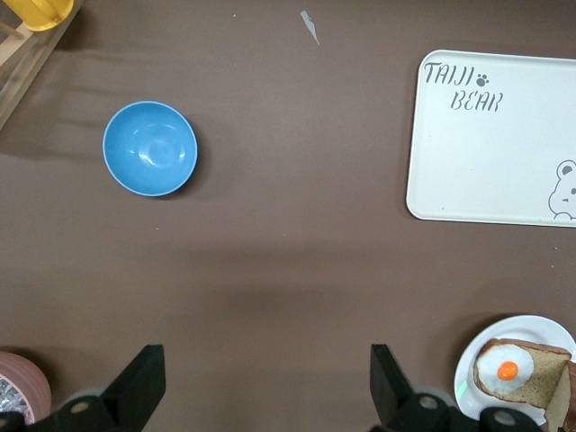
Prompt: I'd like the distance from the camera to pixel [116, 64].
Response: approximately 527 mm

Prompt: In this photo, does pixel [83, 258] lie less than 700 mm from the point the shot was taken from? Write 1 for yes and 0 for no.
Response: 1

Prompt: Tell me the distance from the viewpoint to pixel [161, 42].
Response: approximately 525 mm

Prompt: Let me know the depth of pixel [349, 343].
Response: approximately 597 mm

